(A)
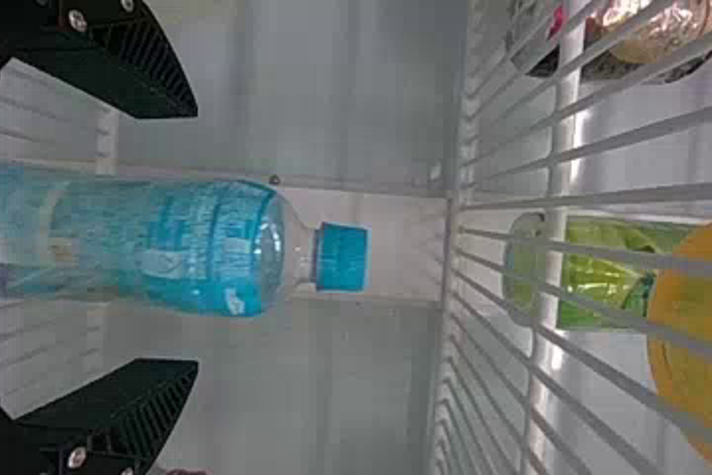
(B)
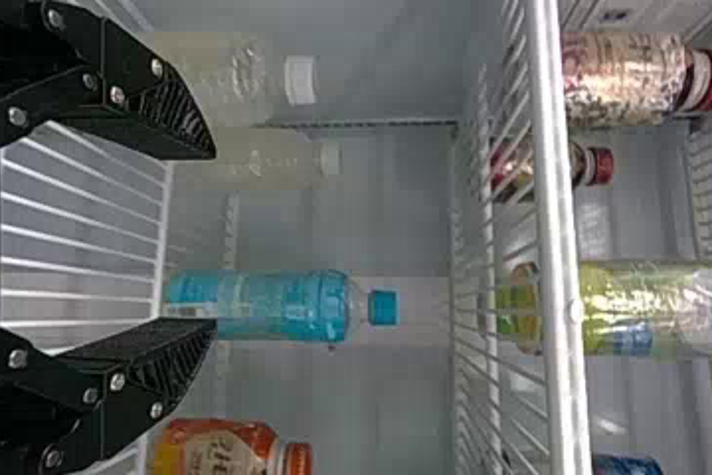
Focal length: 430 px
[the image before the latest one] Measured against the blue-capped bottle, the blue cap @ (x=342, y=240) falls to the right in the image.
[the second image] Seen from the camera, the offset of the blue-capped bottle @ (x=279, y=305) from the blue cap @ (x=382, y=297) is 86 millimeters left, 5 millimeters down and 13 millimeters back.
